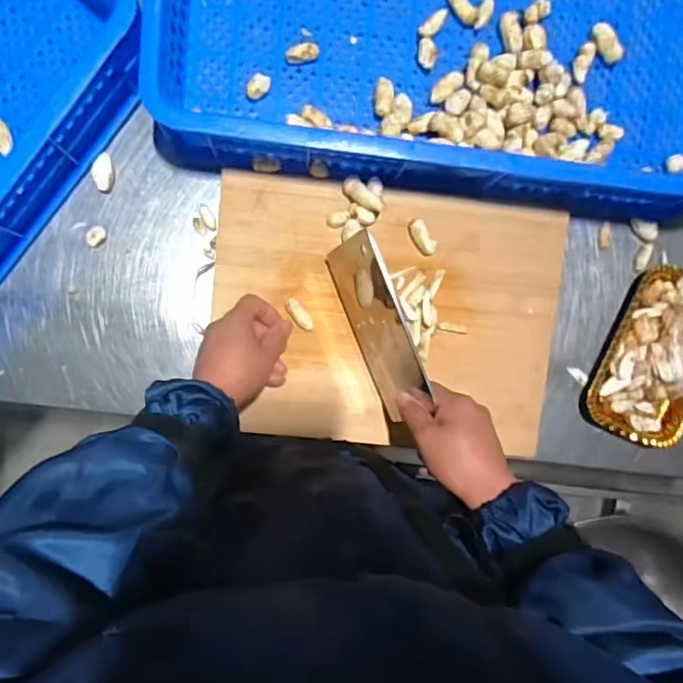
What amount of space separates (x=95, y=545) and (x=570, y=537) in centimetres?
34.6

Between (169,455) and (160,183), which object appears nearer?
(169,455)

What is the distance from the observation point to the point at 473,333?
1.973ft

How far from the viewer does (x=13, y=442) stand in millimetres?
1266

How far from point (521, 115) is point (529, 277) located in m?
0.17

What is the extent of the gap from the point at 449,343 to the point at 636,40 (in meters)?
0.38

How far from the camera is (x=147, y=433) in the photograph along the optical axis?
1.249 feet

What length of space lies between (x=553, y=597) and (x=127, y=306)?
1.625 ft

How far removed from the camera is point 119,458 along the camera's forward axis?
0.36 m

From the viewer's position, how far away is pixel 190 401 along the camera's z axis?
0.42 meters

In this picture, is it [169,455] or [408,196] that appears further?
[408,196]

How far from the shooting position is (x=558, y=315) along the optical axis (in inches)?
24.44

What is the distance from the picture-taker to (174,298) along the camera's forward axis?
58.1 cm

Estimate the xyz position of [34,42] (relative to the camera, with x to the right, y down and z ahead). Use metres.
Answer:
(-0.315, -0.298, 0.562)

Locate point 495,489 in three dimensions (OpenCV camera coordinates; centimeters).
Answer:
(12.5, 12.4, 42.2)

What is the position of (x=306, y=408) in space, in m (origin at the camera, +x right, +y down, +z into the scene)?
(-0.040, 0.078, 0.571)

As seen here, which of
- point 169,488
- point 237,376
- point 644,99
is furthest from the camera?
point 644,99

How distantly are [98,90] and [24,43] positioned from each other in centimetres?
11.6

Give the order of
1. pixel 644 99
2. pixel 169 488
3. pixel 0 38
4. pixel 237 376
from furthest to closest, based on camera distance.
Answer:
pixel 644 99 > pixel 0 38 > pixel 237 376 > pixel 169 488

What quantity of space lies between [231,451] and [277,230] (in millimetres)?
252

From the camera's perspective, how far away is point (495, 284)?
1.976 feet

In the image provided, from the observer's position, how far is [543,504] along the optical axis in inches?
16.02

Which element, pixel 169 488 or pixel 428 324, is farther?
pixel 428 324
